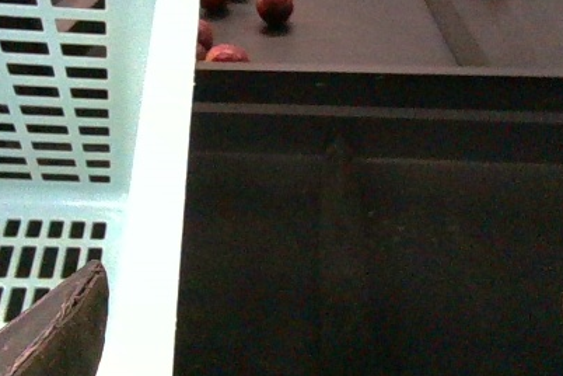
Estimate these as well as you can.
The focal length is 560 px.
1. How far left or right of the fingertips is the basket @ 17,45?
left by 6.0 inches
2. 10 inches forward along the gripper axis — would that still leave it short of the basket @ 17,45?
no
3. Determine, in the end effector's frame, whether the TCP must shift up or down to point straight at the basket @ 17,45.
down
